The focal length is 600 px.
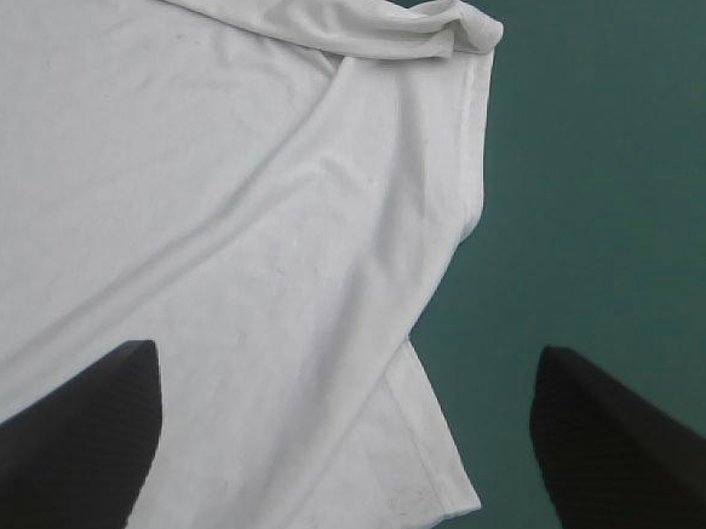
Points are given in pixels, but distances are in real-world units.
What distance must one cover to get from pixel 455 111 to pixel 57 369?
0.324 meters

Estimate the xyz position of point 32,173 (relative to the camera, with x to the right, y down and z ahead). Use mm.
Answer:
(-213, -60, 394)

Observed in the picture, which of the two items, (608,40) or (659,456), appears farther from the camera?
(608,40)

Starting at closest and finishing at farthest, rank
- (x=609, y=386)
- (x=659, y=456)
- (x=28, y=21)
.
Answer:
(x=659, y=456) → (x=609, y=386) → (x=28, y=21)

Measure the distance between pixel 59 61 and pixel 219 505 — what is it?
322mm

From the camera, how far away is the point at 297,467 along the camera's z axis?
1.175 feet

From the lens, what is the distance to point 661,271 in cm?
42.8

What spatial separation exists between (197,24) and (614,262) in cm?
35.3

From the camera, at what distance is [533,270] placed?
418 mm

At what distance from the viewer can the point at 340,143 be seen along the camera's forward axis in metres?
0.431

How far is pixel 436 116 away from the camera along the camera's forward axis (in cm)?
44.9

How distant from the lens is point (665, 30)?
0.504m

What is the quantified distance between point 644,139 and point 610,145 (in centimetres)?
2.9

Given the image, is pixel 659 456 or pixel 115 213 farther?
pixel 115 213

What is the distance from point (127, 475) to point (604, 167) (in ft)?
1.402

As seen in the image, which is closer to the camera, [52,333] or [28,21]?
[52,333]

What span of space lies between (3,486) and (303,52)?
42.7 cm

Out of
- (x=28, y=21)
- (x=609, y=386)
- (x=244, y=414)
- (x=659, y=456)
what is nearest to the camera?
(x=659, y=456)

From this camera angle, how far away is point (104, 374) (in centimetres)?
10.2

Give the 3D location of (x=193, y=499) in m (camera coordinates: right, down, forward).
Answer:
(-0.090, 0.131, 0.345)

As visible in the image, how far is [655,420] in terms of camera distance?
93 millimetres

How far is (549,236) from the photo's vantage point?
42.8 cm

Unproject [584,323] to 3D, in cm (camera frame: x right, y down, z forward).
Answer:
(15.5, 3.9, 40.9)
